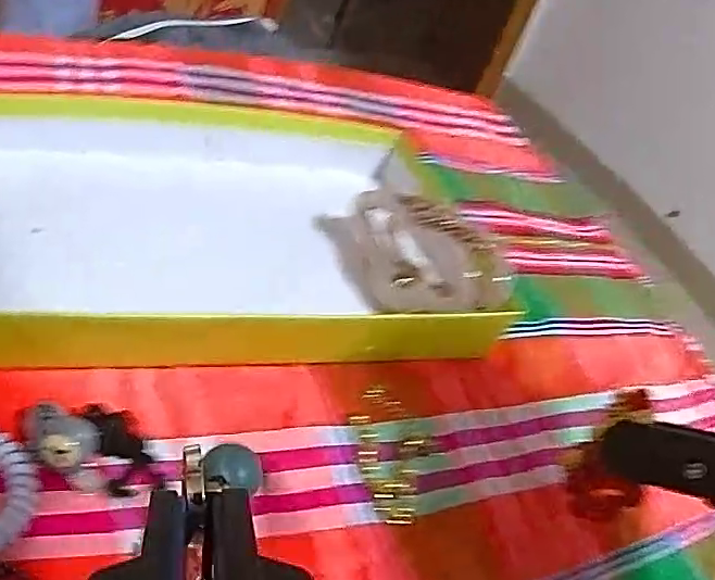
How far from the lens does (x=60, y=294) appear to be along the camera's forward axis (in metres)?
0.25

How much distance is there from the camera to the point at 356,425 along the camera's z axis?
0.27 metres

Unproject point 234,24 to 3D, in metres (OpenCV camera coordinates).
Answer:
(-0.193, -0.456, 1.068)

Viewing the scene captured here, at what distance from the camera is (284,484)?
232mm

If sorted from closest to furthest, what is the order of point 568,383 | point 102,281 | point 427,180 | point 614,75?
point 102,281 < point 568,383 < point 427,180 < point 614,75

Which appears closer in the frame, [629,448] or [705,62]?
[629,448]

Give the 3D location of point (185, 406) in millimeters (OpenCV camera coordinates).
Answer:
(-63, 43, 239)

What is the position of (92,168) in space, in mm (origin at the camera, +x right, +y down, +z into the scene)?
(-132, -63, 318)

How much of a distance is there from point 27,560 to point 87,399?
68 millimetres

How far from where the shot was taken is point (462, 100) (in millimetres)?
586

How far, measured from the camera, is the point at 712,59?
159.6cm

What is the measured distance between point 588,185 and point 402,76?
26.48 inches

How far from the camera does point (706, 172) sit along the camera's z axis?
5.536ft

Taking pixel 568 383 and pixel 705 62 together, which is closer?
pixel 568 383

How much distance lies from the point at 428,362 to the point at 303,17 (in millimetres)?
1797

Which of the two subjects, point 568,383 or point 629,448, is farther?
point 568,383

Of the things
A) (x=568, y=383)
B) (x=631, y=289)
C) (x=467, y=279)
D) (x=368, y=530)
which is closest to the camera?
(x=368, y=530)

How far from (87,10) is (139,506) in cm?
102.1

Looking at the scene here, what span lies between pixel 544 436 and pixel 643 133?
179.2 cm

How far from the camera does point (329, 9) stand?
1.91m

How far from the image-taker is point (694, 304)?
1738mm

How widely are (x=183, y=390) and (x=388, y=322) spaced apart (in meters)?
0.09

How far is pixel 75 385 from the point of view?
226 millimetres
